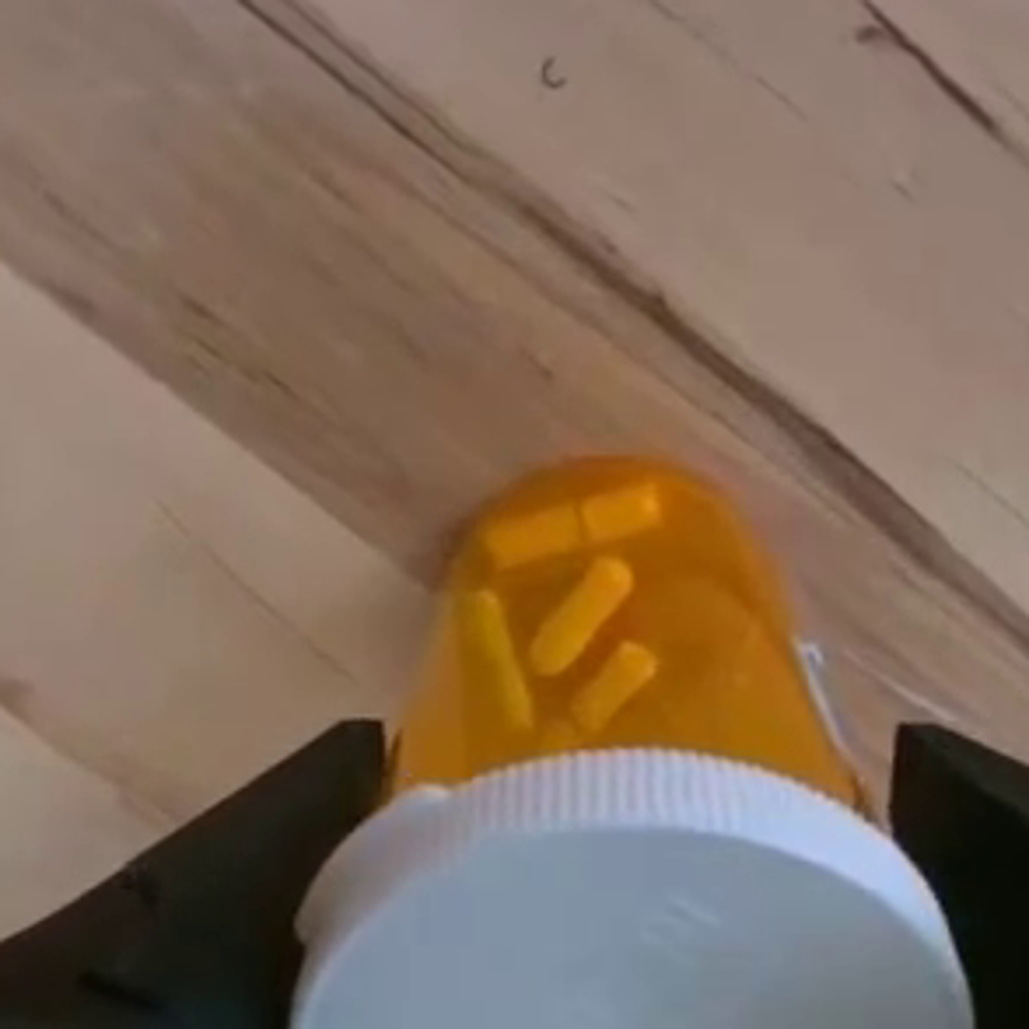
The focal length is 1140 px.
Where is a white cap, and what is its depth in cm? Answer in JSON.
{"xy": [635, 1006], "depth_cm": 7.1}
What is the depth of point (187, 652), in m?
0.135
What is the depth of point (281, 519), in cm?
12.7
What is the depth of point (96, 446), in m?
0.124
